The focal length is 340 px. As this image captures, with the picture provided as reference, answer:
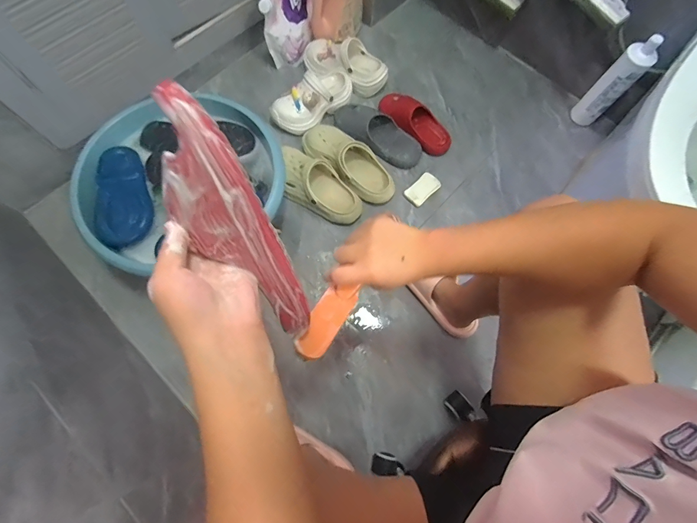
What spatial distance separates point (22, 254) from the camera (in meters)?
0.74

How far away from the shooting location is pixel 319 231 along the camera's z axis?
0.93 m

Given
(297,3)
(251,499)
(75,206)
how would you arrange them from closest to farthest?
(251,499)
(75,206)
(297,3)

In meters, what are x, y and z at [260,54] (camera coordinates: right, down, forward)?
(-0.283, -0.666, 1.107)

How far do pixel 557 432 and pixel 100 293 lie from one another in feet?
3.21

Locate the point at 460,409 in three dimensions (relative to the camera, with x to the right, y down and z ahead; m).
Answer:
(0.247, 0.329, 0.761)

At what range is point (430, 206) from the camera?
95.0 cm

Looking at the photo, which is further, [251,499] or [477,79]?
[477,79]

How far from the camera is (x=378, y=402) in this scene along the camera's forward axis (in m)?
0.81

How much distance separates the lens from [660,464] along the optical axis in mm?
232

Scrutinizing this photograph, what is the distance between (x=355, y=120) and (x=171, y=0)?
523 millimetres

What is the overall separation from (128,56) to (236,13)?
1.230 feet

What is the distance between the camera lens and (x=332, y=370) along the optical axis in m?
0.82

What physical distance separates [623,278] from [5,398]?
2.259ft

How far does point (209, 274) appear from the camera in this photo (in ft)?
0.96

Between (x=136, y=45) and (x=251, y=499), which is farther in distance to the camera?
(x=136, y=45)

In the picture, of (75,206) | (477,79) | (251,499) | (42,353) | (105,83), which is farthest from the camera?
(477,79)

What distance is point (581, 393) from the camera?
422 millimetres

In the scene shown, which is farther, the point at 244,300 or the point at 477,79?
the point at 477,79

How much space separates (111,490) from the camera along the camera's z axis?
0.42 metres

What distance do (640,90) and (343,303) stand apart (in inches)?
41.60

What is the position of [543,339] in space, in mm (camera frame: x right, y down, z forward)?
(244, 98, 431)

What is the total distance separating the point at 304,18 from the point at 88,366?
1.06m
